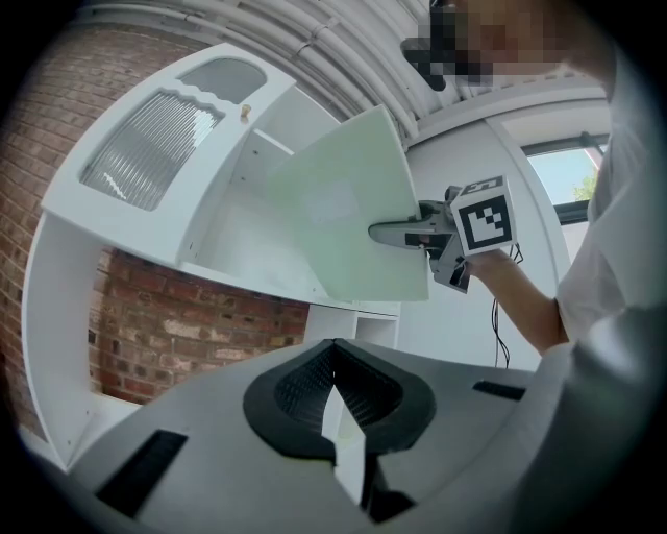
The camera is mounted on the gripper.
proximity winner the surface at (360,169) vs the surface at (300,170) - The surface at (360,169).
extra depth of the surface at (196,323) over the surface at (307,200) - 0.143 metres.
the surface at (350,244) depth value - 0.275 metres.
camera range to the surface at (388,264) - 0.266 metres.
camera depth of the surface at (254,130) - 0.269 metres.
